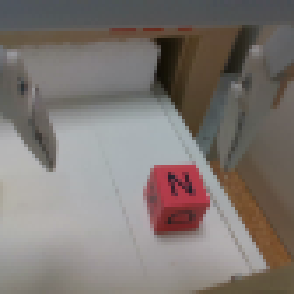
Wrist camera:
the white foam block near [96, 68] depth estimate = 13 in
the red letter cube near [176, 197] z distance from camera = 10 in
